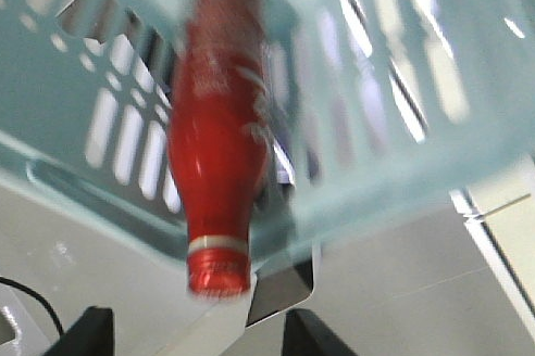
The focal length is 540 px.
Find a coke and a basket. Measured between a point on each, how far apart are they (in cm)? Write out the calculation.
Coke: at (218, 154), depth ≈ 25.0 cm
Basket: at (16, 90), depth ≈ 25.8 cm
Offset in the image plane ≈ 10.1 cm
Depth offset = 25.8 - 25.0 = 0.8 cm
Distance = √(offset in the image plane² + depth offset²) = √(10.1² + 0.8²) = 10.1 cm
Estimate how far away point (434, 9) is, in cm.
24.1
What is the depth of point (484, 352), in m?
1.033
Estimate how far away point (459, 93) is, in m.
0.220
